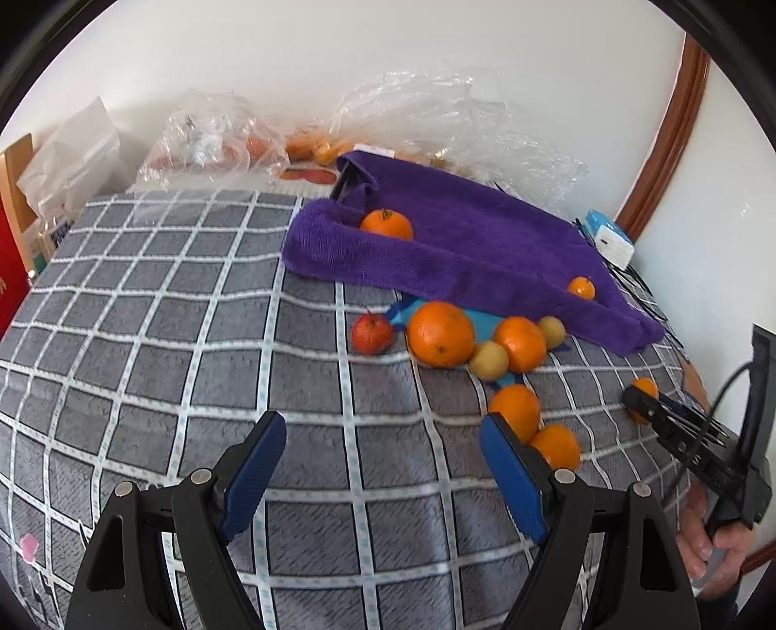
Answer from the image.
1. Does the orange at (x=440, y=333) measure more than 5.1 cm in width? Answer yes or no.
No
2. does moving the purple towel at (x=483, y=250) to the orange at (x=440, y=333) mean bringing it closer to the camera or farther from the camera?
closer
